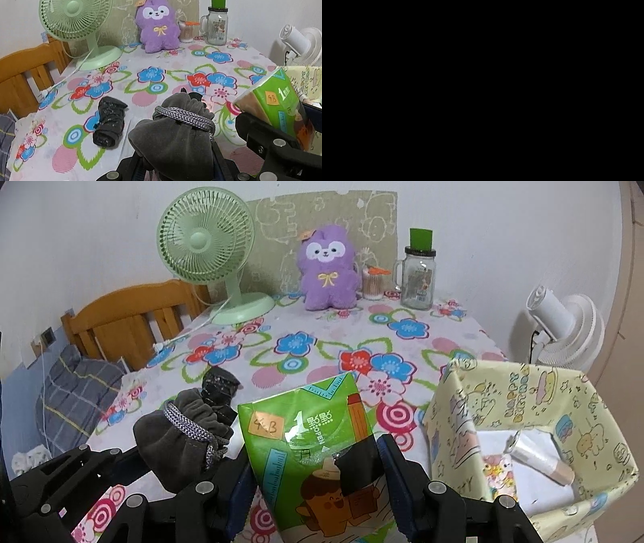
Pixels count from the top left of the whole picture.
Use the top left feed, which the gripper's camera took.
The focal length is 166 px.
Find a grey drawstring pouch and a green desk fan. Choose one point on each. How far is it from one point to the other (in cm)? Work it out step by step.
Grey drawstring pouch: at (177, 142), depth ≈ 8.8 cm
Green desk fan: at (77, 15), depth ≈ 32.8 cm
Difference across the image ≈ 35.1 cm
Depth difference = 32.8 - 8.8 = 24.0 cm
Distance = sqrt(difference across the image^2 + depth difference^2) = sqrt(35.1^2 + 24.0^2) = 42.5 cm
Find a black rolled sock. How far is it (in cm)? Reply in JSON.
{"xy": [108, 123], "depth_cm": 24.4}
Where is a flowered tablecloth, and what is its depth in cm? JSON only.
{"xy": [147, 80], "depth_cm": 39.5}
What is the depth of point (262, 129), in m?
0.087
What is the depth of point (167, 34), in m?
0.511
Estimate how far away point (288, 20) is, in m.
0.687
